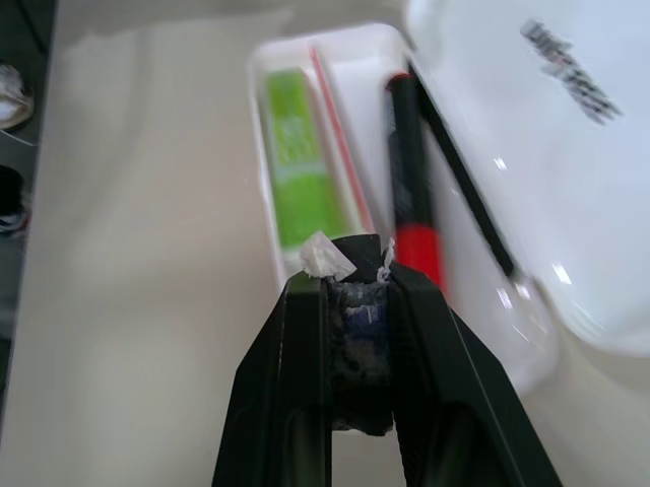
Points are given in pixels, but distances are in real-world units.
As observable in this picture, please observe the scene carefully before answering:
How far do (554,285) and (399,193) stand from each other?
6.9 cm

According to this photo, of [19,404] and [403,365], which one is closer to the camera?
[403,365]

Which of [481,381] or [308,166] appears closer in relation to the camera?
[481,381]

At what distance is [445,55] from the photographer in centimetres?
18.6

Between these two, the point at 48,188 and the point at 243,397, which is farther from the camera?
the point at 48,188

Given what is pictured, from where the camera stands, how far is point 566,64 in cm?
13.1

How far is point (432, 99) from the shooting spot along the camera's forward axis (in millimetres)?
197

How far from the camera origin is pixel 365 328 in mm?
78

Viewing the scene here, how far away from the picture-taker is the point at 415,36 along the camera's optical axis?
0.204 m

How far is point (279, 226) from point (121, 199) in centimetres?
9.8

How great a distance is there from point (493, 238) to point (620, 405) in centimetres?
7.2

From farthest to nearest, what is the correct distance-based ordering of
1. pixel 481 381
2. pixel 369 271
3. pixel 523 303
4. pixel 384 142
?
pixel 384 142
pixel 523 303
pixel 369 271
pixel 481 381

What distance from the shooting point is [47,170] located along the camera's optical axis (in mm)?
227

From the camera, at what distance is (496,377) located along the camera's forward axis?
6.2 centimetres

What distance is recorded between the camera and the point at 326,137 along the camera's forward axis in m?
0.196

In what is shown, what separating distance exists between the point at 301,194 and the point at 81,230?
0.390 feet

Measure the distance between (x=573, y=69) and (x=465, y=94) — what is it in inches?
2.03

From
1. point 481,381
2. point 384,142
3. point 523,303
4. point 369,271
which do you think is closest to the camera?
point 481,381

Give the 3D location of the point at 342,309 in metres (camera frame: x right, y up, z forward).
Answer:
(0.005, -0.013, 0.080)

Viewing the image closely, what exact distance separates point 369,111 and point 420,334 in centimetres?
17.4

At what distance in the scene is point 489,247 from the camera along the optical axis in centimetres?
16.8

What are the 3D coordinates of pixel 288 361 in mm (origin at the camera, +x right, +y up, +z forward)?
(-5, -19, 63)

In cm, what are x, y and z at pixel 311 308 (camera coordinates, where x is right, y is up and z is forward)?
(-0.1, -1.2, 7.0)
